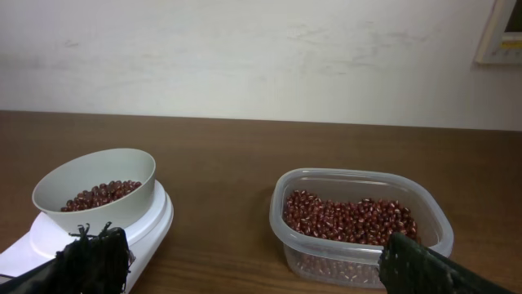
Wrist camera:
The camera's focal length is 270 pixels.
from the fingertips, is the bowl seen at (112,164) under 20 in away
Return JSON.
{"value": true}
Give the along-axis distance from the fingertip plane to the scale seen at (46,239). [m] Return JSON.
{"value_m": 0.136}
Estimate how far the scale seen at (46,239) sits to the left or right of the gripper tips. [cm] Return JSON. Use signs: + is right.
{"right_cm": -22.3}
